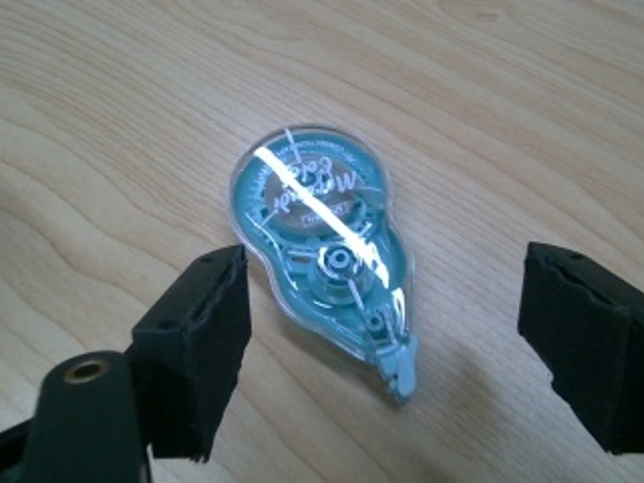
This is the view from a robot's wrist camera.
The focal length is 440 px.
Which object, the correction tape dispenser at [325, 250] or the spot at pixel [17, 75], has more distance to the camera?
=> the spot at pixel [17, 75]
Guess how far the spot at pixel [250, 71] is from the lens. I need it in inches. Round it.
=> 7 inches
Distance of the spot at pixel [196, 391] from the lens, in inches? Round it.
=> 3 inches
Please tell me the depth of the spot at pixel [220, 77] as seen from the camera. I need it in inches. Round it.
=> 7 inches
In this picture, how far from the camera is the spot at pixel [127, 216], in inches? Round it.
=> 6 inches
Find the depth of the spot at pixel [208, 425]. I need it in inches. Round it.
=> 3 inches
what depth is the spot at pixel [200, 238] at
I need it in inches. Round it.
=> 6 inches
